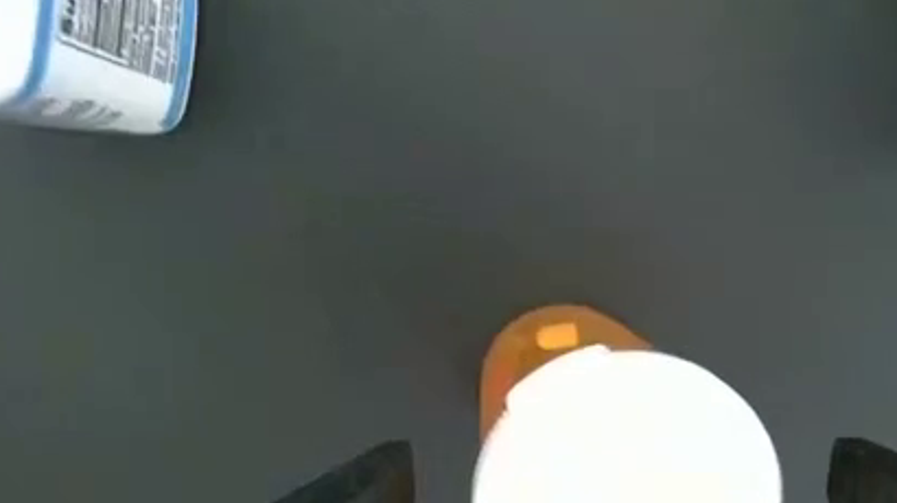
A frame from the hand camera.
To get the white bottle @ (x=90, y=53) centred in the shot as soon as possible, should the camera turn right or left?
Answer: left
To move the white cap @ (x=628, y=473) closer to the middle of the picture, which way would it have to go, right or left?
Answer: left
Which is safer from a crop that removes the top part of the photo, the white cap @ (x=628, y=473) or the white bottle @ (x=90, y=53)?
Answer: the white cap
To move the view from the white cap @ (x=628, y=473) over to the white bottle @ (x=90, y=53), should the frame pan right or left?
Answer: left
